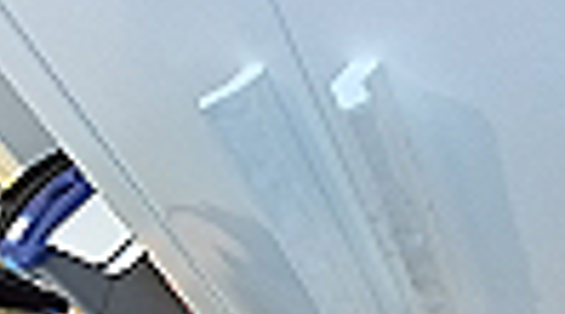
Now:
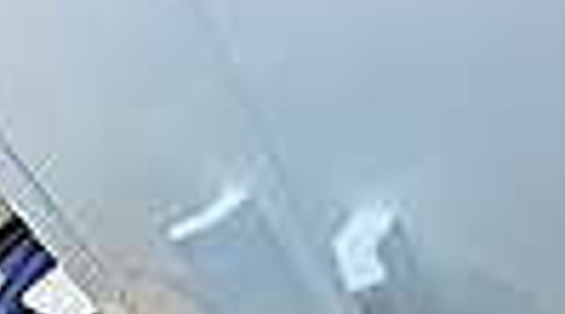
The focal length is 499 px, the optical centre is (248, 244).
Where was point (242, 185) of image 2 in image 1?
[259, 59]
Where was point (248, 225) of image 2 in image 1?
[264, 94]
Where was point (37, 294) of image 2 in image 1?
[65, 230]
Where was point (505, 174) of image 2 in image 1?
[456, 6]
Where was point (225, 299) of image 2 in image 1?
[245, 161]
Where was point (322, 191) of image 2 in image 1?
[324, 50]
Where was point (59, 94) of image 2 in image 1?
out of view
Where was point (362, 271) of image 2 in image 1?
[352, 97]
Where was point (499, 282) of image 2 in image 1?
[459, 107]
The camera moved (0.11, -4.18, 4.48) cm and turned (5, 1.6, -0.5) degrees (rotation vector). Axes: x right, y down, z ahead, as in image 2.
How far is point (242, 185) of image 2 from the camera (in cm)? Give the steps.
Match in image 1: (259, 59)
Lens distortion: small
Corrected for the turn = (259, 59) rotated by (-5, -1.6, 0.5) degrees = (246, 107)
Parallax in y = 107 - 185 = -78 px
Pixels from centre = 107 - 244 = -137 px
Depth = (focal length * move down - pixels from centre * move ahead) / parallax = (499 * (-4.18) - (-137) * 4.48) / (-78) = (-2085.82 - (-613.76)) / (-78) = -1472.06 / (-78) = 18.9 cm
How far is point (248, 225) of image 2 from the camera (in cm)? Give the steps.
Match in image 1: (264, 94)
Lens distortion: small
Corrected for the turn = (264, 94) rotated by (-5, -1.6, 0.5) degrees = (251, 141)
Parallax in y = 141 - 225 = -84 px
Pixels from centre = 141 - 244 = -103 px
Depth = (focal length * move down - pixels from centre * move ahead) / parallax = (499 * (-4.18) - (-103) * 4.48) / (-84) = (-2085.82 - (-461.44)) / (-84) = -1624.38 / (-84) = 19.3 cm
